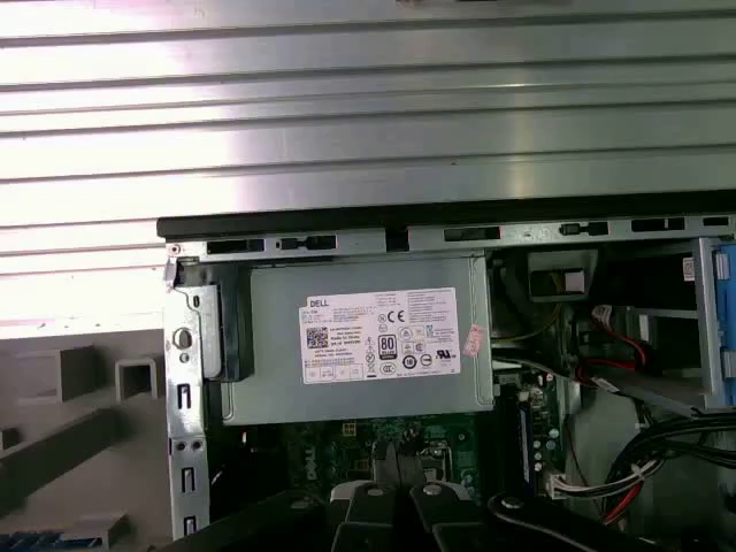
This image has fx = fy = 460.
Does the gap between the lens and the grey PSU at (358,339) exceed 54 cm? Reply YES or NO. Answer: NO.
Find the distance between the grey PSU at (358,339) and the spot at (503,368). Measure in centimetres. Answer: They're about 18.9 cm apart.
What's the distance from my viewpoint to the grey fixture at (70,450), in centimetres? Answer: Approximately 30.9 cm.
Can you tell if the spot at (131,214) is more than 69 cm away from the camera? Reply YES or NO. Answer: NO.
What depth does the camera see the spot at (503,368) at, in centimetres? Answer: Close to 36.8 cm.
